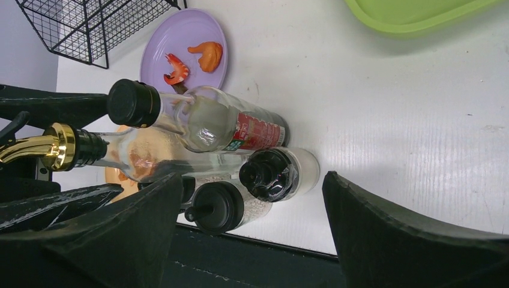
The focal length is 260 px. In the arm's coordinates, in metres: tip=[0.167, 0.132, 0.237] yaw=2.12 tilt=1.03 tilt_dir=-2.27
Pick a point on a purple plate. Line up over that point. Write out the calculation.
Purple plate: at (189, 28)
Going straight down, the gripper lands at: (332, 169)
Error right in the picture ≈ -0.242 m
Error up in the picture ≈ 0.251 m
Picture right, in the arm's axes = (cos(yaw), sin(yaw)) = (cos(2.12), sin(2.12)) = (-0.522, 0.853)
Picture up, in the arm's axes = (-sin(yaw), cos(yaw)) = (-0.853, -0.522)
Move = error right * picture right + error up * picture up = -0.242 * (-0.522, 0.853) + 0.251 * (-0.853, -0.522) = (-0.088, -0.337) m
Target = tip + move = (0.167, 0.132) + (-0.088, -0.337) = (0.079, -0.205) m
Distance to move = sqrt((-0.088)^2 + (-0.337)^2) = 0.348 m
Lined up before moving (within 0.02 m)? 0.348 >= 0.02, so no
